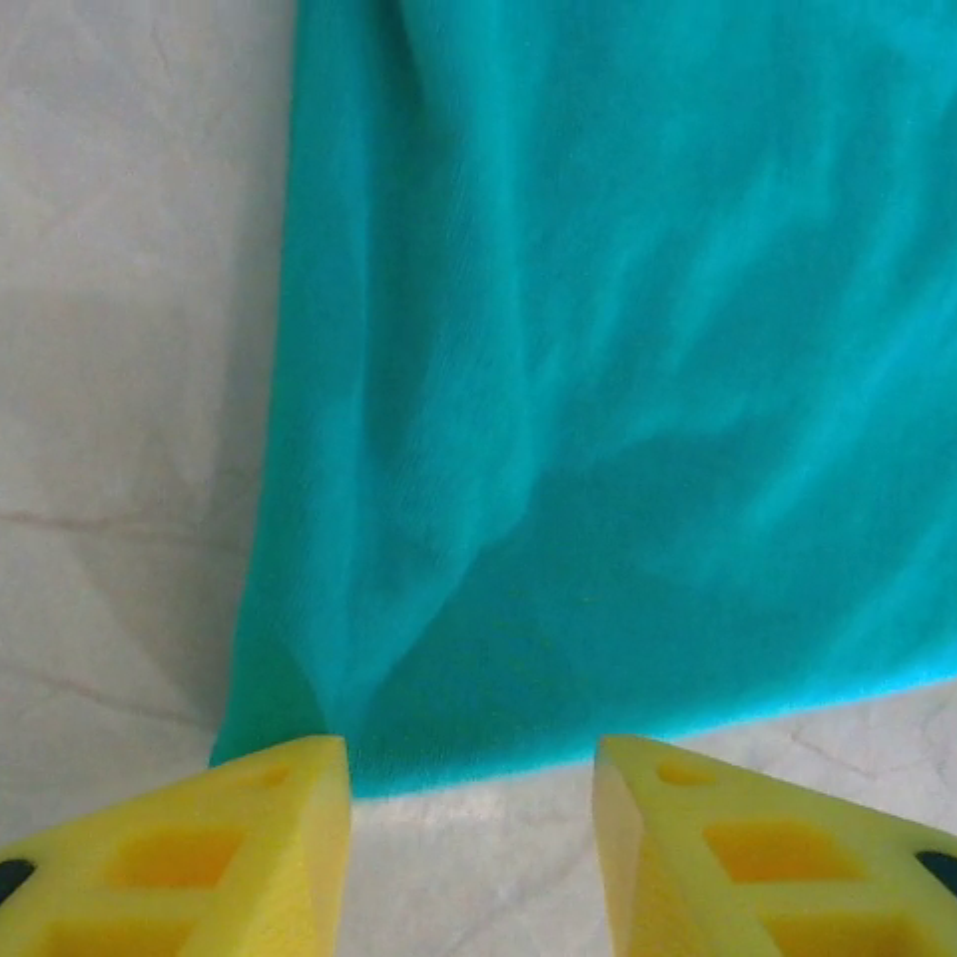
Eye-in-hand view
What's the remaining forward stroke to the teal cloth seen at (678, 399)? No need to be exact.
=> The forward offset of the teal cloth seen at (678, 399) from the gripper's fingertips along the tool axis is 2 in.
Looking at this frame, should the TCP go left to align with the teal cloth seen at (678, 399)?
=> nope
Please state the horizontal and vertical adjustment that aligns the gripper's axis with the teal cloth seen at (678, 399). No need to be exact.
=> The in-plane displacement from the gripper axis to the teal cloth seen at (678, 399) amounts to 1 in right and 1 in up.
